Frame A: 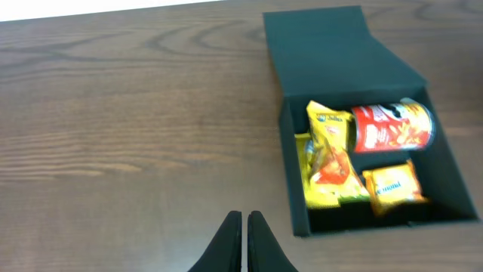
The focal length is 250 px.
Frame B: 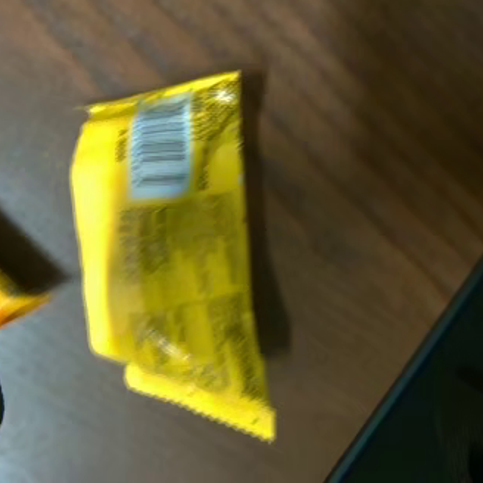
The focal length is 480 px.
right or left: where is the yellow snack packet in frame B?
Left.
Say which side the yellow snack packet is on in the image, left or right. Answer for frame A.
Right.
